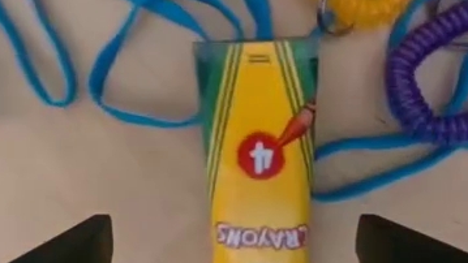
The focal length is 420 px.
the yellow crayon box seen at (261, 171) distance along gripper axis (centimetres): 2.9
